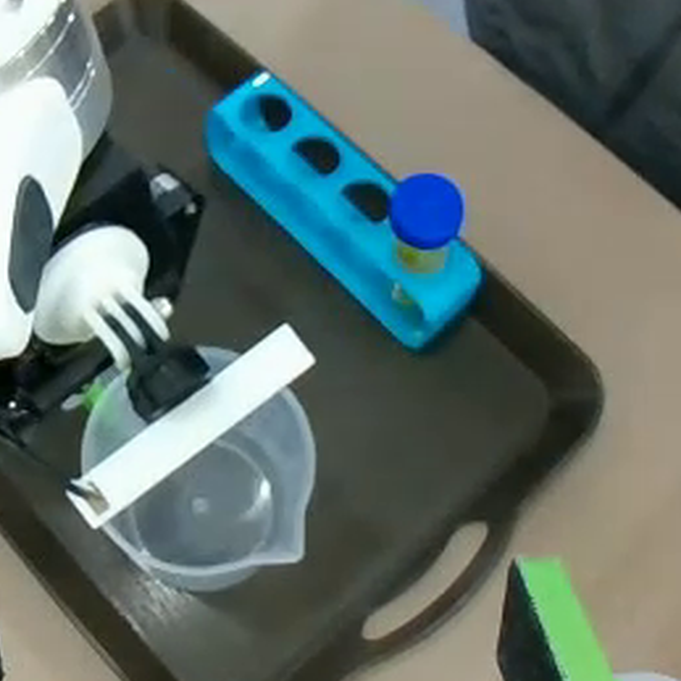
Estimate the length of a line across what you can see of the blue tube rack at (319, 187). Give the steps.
True size ≈ 17.3 cm
Edges: (226, 95), (455, 316)
Size in the image = √((455 - 226)² + (316 - 95)²) = 318 px
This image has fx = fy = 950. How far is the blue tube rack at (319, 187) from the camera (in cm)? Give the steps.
Depth = focal length · true size / size in the image = 950 · 17.3 / 318 = 51.7 cm
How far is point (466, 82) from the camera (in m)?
0.585
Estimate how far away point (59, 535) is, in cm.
48.8
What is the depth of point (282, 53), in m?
0.600
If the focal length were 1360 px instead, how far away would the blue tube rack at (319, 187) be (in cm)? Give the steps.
Depth = focal length · true size / size in the image = 1360 · 17.3 / 318 = 74.0 cm
